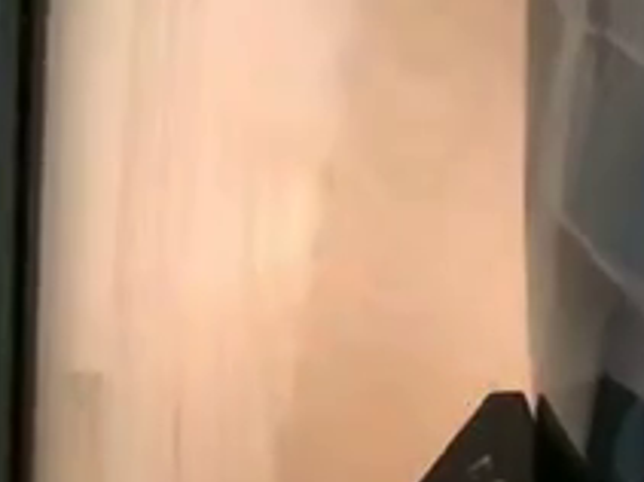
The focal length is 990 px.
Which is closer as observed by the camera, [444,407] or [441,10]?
[441,10]

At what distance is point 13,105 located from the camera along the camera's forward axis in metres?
0.221

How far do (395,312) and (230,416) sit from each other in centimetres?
5.3

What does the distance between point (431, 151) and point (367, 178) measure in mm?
16

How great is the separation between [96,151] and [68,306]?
42mm

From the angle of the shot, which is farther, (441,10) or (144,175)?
(144,175)

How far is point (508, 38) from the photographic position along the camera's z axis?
7.95 inches

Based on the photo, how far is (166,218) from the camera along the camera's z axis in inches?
9.28

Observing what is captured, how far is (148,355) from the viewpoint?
9.89 inches

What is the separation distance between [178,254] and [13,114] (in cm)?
4.7

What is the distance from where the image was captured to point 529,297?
0.722 feet

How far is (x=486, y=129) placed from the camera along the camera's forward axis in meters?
0.210

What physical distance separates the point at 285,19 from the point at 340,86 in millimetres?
18

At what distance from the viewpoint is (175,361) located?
9.86 inches

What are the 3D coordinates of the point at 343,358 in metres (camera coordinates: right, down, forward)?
(0.006, 0.028, 0.240)

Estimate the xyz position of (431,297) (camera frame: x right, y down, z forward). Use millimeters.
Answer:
(26, 13, 228)

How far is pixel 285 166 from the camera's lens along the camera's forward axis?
22.4cm

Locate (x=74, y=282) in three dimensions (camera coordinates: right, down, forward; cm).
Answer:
(-5.8, 1.0, 24.8)

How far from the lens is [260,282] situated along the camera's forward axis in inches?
9.32
